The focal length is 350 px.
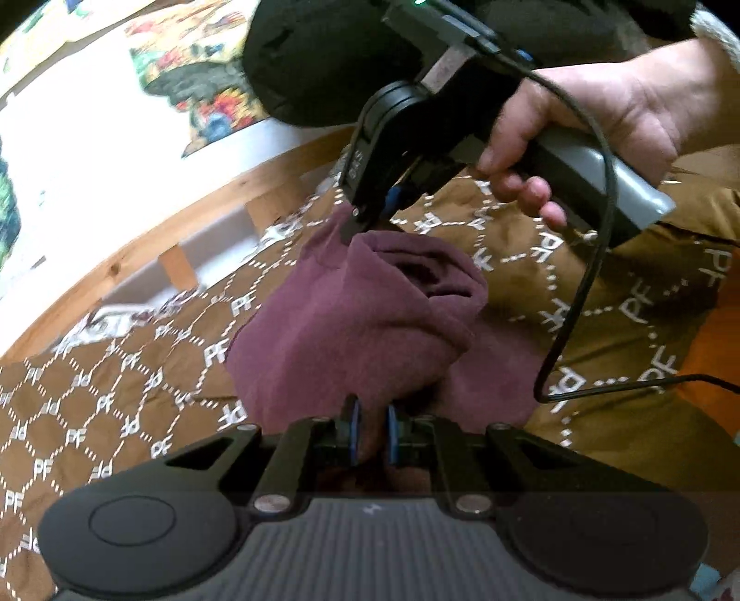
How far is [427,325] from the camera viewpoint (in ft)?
0.511

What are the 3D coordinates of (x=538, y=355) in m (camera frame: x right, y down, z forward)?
(0.121, 0.026, 0.231)

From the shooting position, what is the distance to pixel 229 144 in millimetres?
572

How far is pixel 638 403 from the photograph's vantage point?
0.542 feet

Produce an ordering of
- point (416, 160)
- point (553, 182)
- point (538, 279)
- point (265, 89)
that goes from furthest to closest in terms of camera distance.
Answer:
point (265, 89) → point (538, 279) → point (416, 160) → point (553, 182)

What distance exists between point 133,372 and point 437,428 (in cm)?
45.5

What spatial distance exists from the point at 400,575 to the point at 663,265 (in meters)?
0.291

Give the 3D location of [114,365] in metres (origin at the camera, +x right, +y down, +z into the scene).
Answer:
(-0.381, 0.066, 0.397)

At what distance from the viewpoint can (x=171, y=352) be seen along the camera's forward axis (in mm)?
390

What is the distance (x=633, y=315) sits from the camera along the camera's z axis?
20.3 cm

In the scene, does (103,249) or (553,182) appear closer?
(553,182)

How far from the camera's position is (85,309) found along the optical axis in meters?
0.465

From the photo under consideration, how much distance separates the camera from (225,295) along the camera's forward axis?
0.439 meters

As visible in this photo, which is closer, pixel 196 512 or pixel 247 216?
pixel 196 512

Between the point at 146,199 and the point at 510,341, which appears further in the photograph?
the point at 146,199

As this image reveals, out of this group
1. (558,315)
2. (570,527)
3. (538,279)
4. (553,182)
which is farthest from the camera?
(538,279)

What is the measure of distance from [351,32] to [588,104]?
12.90 inches

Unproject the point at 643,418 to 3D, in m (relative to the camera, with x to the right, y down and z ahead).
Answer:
(0.168, 0.061, 0.157)

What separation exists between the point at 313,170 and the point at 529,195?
549 millimetres

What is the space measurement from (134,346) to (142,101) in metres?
0.472

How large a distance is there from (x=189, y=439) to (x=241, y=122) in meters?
0.588

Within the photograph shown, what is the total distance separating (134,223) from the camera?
0.525 metres

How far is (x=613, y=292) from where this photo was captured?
0.224m
